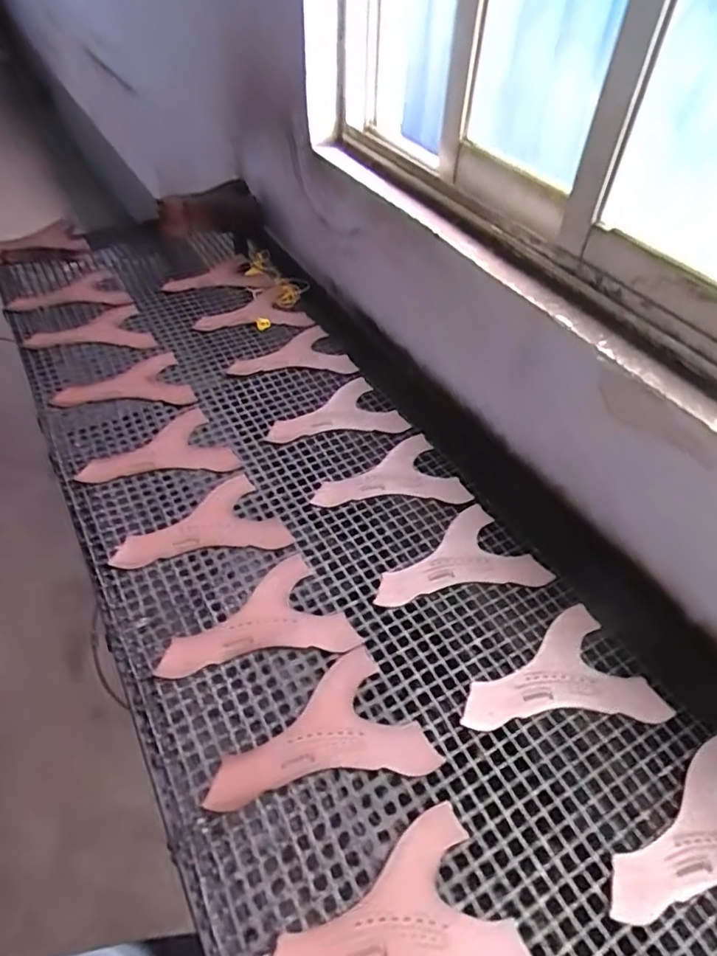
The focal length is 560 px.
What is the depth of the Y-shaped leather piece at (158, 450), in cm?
85.2
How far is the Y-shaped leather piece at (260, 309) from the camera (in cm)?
112.7
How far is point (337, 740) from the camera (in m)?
0.574
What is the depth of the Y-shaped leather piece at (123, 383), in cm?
95.4
